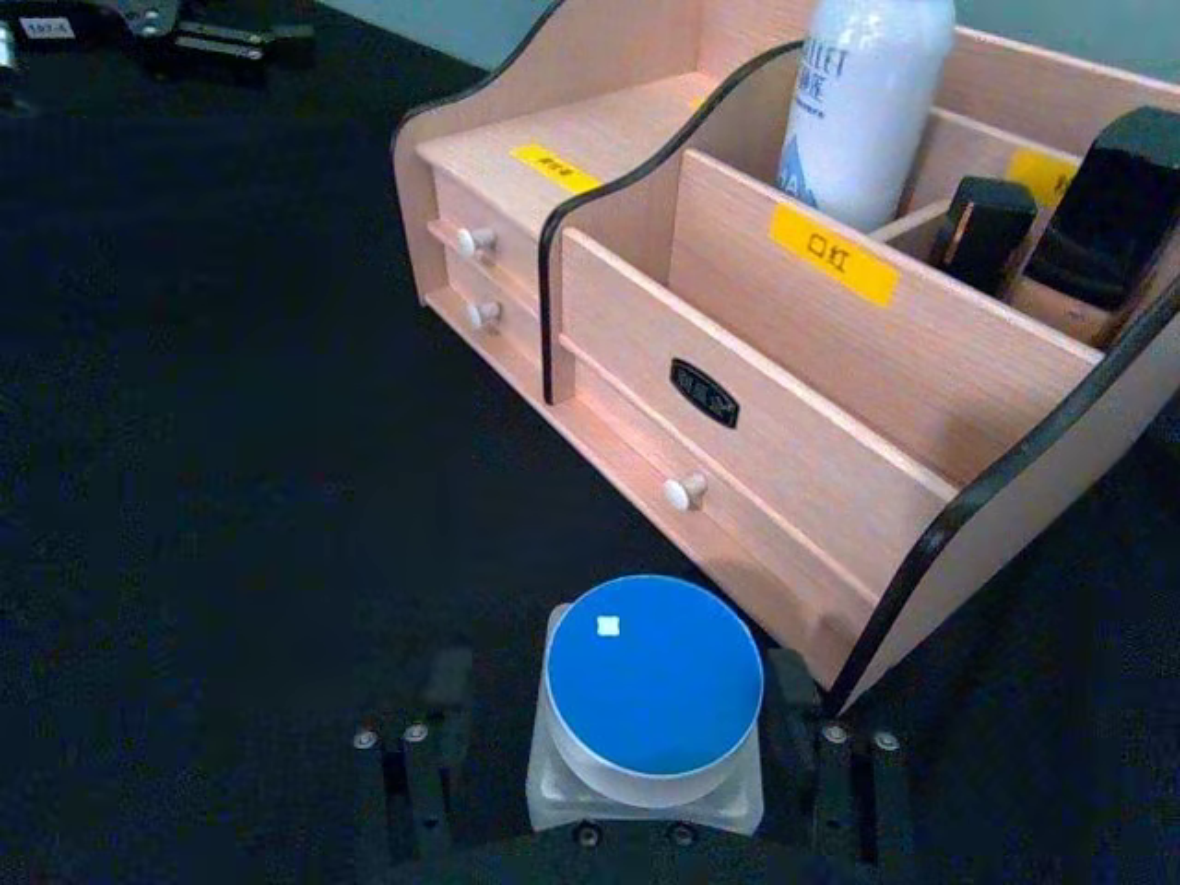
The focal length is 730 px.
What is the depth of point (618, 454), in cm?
29.7
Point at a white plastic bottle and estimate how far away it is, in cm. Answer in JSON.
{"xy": [874, 54], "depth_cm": 21.4}
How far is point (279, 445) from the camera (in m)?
0.307
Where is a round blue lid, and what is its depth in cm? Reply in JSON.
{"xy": [653, 673], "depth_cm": 17.6}
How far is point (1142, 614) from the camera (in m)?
0.251
